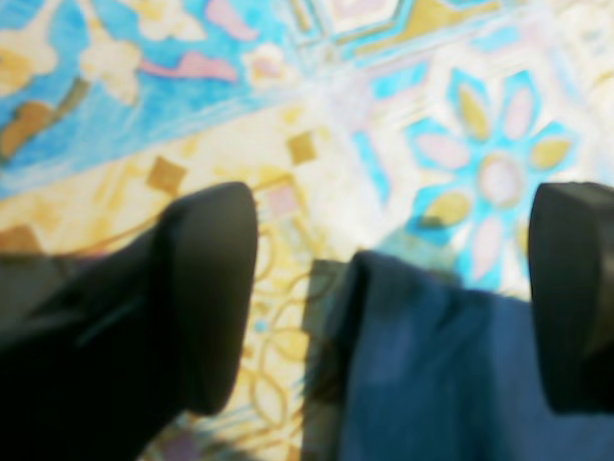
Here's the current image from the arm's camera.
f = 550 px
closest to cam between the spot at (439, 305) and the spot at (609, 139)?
spot at (439, 305)
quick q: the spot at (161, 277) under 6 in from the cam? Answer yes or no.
yes
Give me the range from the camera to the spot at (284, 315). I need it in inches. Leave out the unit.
5.3
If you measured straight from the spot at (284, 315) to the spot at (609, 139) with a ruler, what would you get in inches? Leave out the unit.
4.8
